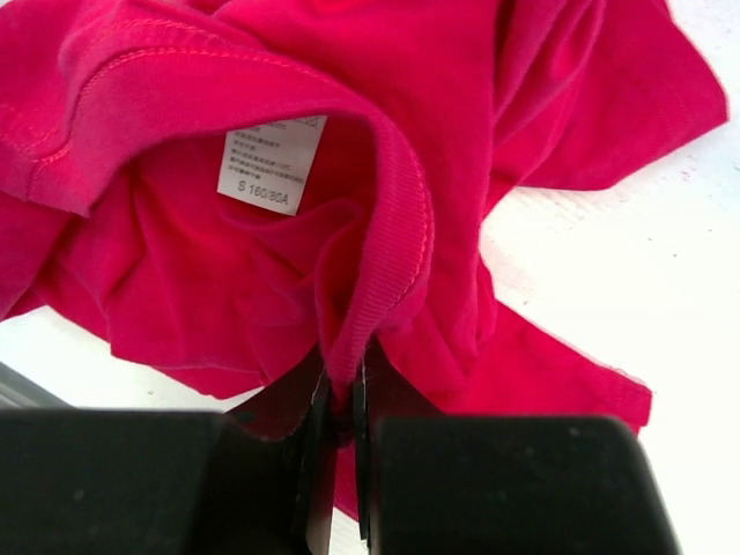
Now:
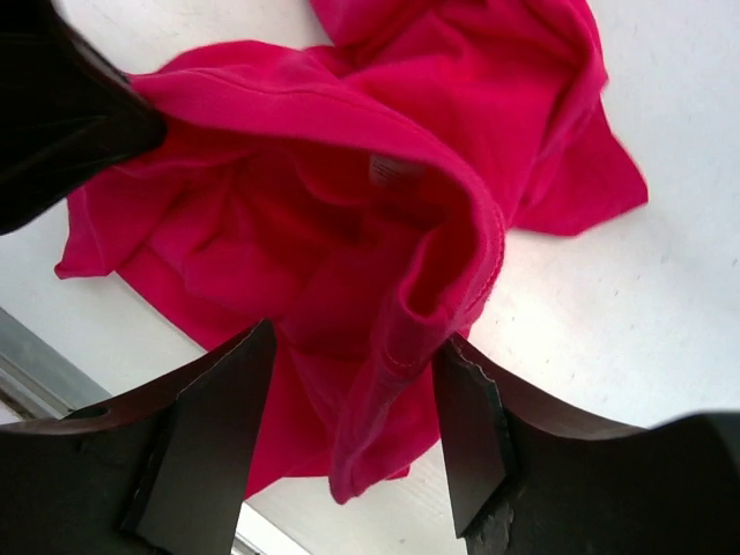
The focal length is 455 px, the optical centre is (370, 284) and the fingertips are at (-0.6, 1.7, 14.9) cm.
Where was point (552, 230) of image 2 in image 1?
[574, 183]
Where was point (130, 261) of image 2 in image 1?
[59, 293]
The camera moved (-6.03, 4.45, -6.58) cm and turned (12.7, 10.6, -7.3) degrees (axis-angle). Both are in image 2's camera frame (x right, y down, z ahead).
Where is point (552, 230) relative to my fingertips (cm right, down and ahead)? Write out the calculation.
Same point in image 1: (574, 183)
Lens distortion: small
With the camera's turn undone = (574, 183) rotated by (-12.7, -10.6, 7.3) degrees = (481, 308)
Disparity in y = 308 - 230 = 78 px
Pixels from centre = 308 - 284 = 24 px
Depth = (focal length · move down - pixels from centre · move ahead) / disparity = (455 · 4.45 - 24 · (-6.58)) / 78 = (2024.75 - (-157.92)) / 78 = 2182.67 / 78 = 28.0 cm
Right of the camera = (x - centre x) · depth / focal length = (552 - 370) · 28.0 / 455 = 11.2 cm
Down from the camera = (y - centre y) · depth / focal length = (230 - 284) · 28.0 / 455 = -3.3 cm
Offset = (right, down, depth) - fingertips = (11.2, -3.3, 28.0) - (-0.6, 1.7, 14.9) = (11.8, -5.0, 13.1) cm
Would closing now pinch that exact spot? no
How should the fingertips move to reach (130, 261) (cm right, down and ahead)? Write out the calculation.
Same point in image 1: (59, 293)
Lens distortion: small
With the camera's turn undone = (59, 293) rotated by (-12.7, -10.6, 7.3) degrees = (-99, 352)
Disparity in x = -99 - 130 = -229 px
Pixels from centre = -99 - 370 = -469 px
Depth = (focal length · move right - pixels from centre · move ahead) / disparity = (455 · (-6.03) - (-469) · (-6.58)) / (-229) = (-2743.65 - 3086.02) / (-229) = -5829.67 / (-229) = 25.5 cm
Right of the camera = (x - centre x) · depth / focal length = (130 - 370) · 25.5 / 455 = -13.5 cm
Down from the camera = (y - centre y) · depth / focal length = (261 - 284) · 25.5 / 455 = -1.3 cm
Offset = (right, down, depth) - fingertips = (-13.5, -1.3, 25.5) - (-0.6, 1.7, 14.9) = (-12.9, -3.0, 10.6) cm
Would closing now pinch that exact spot? no
